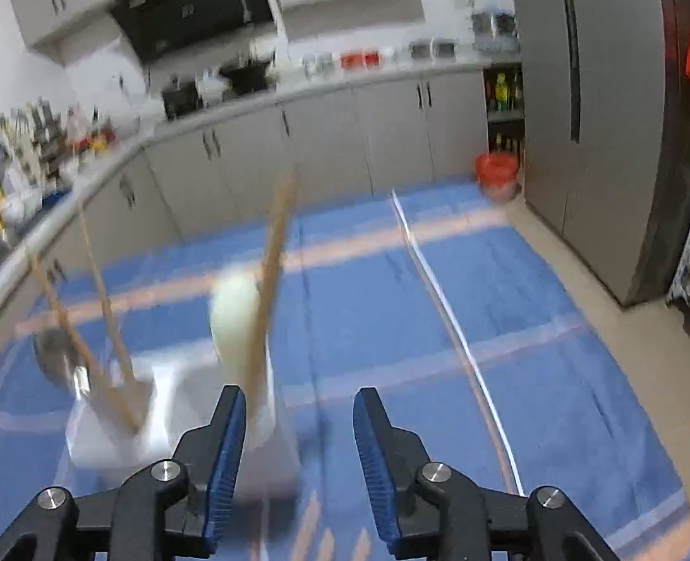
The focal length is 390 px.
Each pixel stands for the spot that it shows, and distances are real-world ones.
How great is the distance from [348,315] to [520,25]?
1.780 meters

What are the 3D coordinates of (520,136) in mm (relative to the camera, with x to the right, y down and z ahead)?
(1150, -925, 2207)

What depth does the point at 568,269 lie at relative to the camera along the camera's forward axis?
1.542 m

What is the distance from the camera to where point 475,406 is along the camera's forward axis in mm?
293

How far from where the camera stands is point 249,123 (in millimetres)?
1925

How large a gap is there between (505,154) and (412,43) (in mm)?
954

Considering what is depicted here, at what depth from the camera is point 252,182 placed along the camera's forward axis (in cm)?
213.1

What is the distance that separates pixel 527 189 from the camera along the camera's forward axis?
189.6 centimetres

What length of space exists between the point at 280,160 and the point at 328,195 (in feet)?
1.159

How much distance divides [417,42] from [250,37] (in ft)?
3.607

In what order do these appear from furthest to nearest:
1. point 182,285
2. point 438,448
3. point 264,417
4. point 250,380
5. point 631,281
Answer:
point 631,281 > point 182,285 > point 438,448 > point 250,380 > point 264,417

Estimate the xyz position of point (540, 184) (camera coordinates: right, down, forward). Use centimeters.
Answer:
(99.9, -48.6, 175.0)

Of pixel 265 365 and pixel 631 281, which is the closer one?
pixel 265 365

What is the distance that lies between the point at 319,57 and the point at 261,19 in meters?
0.456

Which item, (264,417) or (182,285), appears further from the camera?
(182,285)

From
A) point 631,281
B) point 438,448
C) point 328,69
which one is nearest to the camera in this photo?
point 438,448

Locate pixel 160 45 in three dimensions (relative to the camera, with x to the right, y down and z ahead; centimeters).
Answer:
(-108.6, -148.3, 189.2)

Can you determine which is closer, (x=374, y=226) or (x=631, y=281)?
(x=374, y=226)

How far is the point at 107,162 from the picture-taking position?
158.3 cm

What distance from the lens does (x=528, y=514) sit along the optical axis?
0.066 m

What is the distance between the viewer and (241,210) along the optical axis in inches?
87.95

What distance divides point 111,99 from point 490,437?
9.365 ft

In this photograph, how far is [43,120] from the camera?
1669 millimetres
